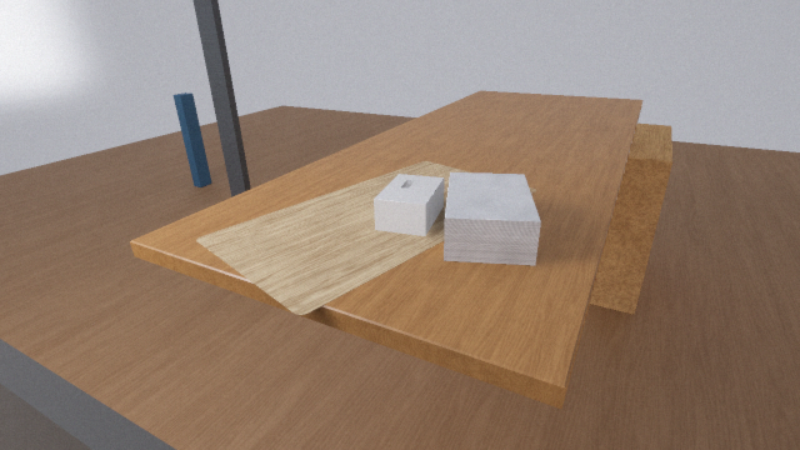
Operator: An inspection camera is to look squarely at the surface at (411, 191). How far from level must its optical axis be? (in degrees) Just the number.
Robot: 84
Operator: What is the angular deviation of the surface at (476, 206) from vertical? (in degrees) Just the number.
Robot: 90
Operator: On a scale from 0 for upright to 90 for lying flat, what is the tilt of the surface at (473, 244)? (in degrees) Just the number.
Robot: 0
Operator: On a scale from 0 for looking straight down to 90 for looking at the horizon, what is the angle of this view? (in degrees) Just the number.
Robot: 65
